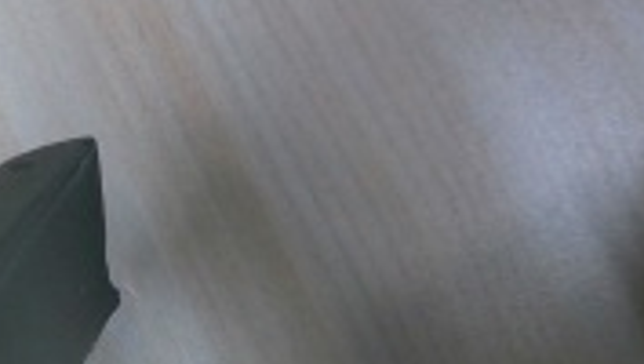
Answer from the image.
Looking through the camera, the surface at column 223, row 96 is about 110 mm away.
Looking through the camera, the surface at column 129, row 183 is about 112 mm away.
The depth of the surface at column 300, row 202 is 109 mm.
The surface at column 129, row 183 and the surface at column 227, row 129 sit about 16 mm from each other.
From where the picture was taken, the surface at column 12, row 362 is about 72 mm away.
Relative to the camera, the surface at column 442, row 121 sits at a depth of 107 mm.
The surface at column 227, row 129 sits 110 mm from the camera.
